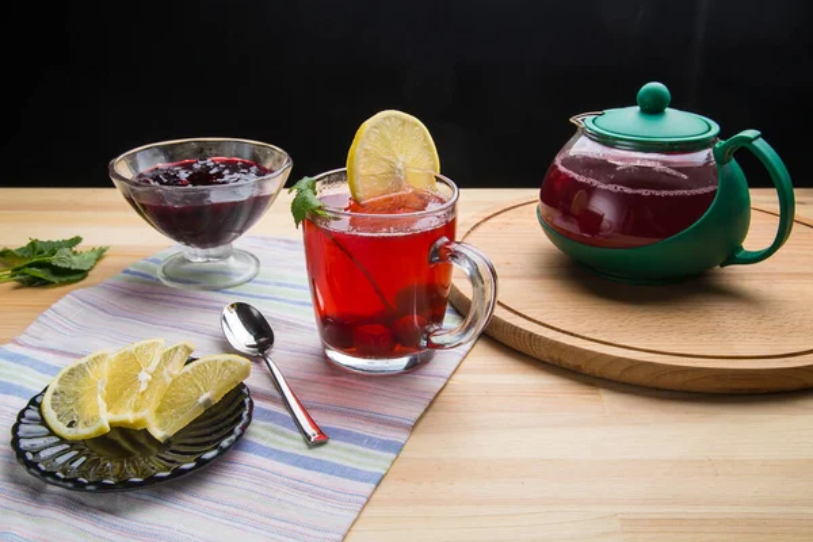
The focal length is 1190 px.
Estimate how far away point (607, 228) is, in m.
0.798
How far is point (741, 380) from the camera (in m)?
0.710
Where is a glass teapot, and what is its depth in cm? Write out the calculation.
Position in the image: (656, 191)
Opposite edges: (542, 189), (791, 199)
Size in the image = sqrt((791 - 542)^2 + (199 - 189)^2) = 249 px
Physical size ≈ 16.7 cm
Distance from the camera = focal length * physical size / size in the image = 1190 * 16.7 / 249 = 79.8 cm
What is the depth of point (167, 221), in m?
0.837
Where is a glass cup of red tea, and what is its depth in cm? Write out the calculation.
Position in the image: (390, 275)
Opposite edges: (339, 170), (428, 359)
Size in the image = sqrt((428 - 339)^2 + (359 - 170)^2) = 209 px
Physical size ≈ 12.6 cm
Distance from the camera = focal length * physical size / size in the image = 1190 * 12.6 / 209 = 71.7 cm
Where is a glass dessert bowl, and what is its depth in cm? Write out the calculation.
Position in the image: (203, 202)
Opposite edges: (148, 145), (259, 267)
Size in the image = sqrt((259 - 148)^2 + (267 - 145)^2) = 165 px
Physical size ≈ 11.9 cm
Distance from the camera = focal length * physical size / size in the image = 1190 * 11.9 / 165 = 85.8 cm
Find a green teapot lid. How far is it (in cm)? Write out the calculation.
Position in the image: (652, 123)
Opposite edges: (583, 121), (718, 128)
Size in the image = sqrt((718 - 583)^2 + (128 - 121)^2) = 135 px
Physical size ≈ 9.0 cm
Distance from the camera = focal length * physical size / size in the image = 1190 * 9.0 / 135 = 79.3 cm
